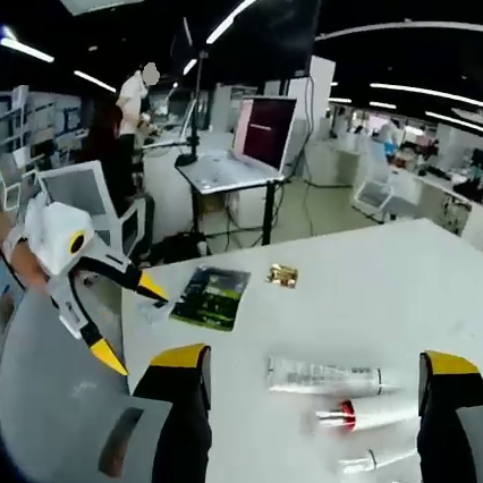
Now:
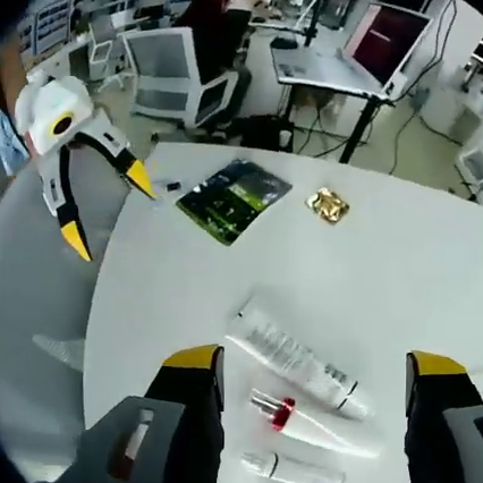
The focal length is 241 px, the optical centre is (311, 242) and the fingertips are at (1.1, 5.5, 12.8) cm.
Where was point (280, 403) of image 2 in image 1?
[340, 405]
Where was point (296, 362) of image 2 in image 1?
[329, 378]
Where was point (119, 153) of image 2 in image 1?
[126, 269]
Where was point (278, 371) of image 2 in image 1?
[321, 391]
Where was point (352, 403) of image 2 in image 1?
[385, 383]
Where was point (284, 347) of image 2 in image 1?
[315, 373]
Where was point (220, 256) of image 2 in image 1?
[230, 340]
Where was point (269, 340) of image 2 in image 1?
[302, 374]
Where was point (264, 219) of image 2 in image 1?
[245, 303]
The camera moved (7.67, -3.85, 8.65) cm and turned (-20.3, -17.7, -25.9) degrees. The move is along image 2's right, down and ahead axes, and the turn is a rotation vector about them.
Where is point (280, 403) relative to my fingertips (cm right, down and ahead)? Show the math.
Same point in image 1: (340, 405)
Lens distortion: significant, but it mostly cancels in the depth
Corrected for the turn = (340, 405) rotated by (20.3, 17.7, 25.9) degrees = (357, 319)
Disparity in y = 319 − 403 = -84 px
Pixels from centre = 319 − 242 = 77 px
Depth = (focal length × move down − pixels from centre × move ahead) ÷ disparity = (241 × (-3.85) − 77 × 8.65) ÷ (-84) = (-927.85 − 666.05) ÷ (-84) = -1593.9 ÷ (-84) = 19.0 cm
Right of the camera ≈ -2.9 cm
Down from the camera ≈ 15.3 cm
Offset = (right, down, depth) − fingertips = (-2.9, 15.3, 19.0) − (1.1, 5.5, 12.8) = (-4.0, 9.8, 6.2) cm
Between the fingers? no
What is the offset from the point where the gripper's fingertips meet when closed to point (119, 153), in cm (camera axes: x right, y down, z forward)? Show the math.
Same point in image 1: (126, 269)
Lens distortion: too large to triangulate
Depth by eye ≈ 18.0 cm
Right of the camera ≈ -20.3 cm
Down from the camera ≈ -9.4 cm
Offset = (right, down, depth) − fingertips = (-20.3, -9.4, 18.0) − (1.1, 5.5, 12.8) = (-21.4, -14.9, 5.2) cm
Between the fingers? no
